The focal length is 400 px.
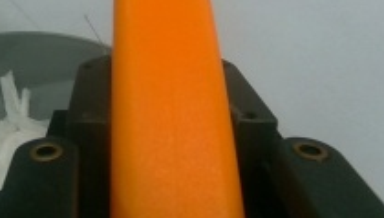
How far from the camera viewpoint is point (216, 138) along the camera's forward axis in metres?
0.08

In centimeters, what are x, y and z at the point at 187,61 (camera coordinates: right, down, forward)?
(-0.1, -1.0, 8.3)

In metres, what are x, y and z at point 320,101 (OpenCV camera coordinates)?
(0.068, -0.005, 0.232)

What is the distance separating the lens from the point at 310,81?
0.24m

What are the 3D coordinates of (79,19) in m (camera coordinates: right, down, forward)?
(-0.075, -0.060, 0.255)

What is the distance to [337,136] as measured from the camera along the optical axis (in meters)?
0.22

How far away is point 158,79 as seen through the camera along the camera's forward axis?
80 mm

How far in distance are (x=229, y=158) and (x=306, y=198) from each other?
0.050 feet

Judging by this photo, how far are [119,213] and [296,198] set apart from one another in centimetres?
2.9

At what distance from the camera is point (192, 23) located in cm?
8.7

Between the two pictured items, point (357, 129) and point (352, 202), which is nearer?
point (352, 202)

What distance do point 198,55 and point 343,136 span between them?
15.8 centimetres

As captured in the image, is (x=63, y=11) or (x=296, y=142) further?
(x=63, y=11)

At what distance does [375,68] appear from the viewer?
24.7 centimetres

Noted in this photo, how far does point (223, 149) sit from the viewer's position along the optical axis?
0.08 meters

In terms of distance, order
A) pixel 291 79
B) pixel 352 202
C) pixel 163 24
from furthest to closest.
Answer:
pixel 291 79 → pixel 163 24 → pixel 352 202

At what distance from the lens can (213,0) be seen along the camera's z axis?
0.888 feet

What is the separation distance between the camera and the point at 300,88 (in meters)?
0.24

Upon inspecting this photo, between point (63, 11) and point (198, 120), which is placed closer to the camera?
point (198, 120)

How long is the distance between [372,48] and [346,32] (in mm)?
17

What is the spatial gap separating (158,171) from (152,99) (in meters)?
0.01

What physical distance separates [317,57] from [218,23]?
0.06m

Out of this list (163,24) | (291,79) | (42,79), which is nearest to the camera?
(163,24)
